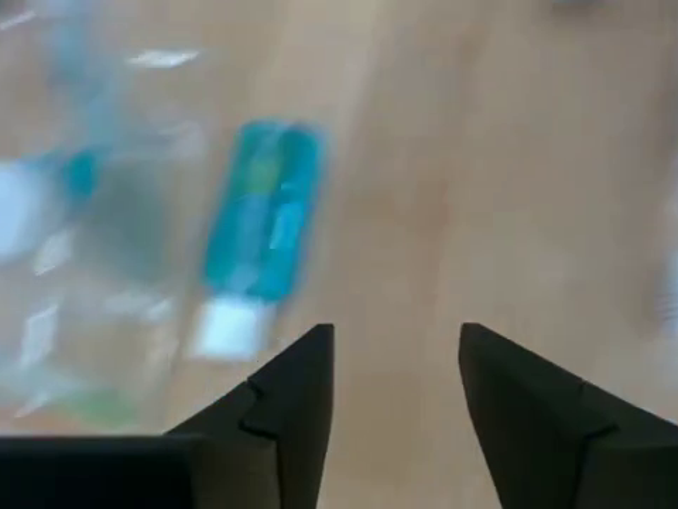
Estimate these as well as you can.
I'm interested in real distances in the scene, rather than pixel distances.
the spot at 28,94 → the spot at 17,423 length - 6 inches
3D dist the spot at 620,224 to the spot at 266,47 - 7 inches
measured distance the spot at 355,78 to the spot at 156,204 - 4 inches
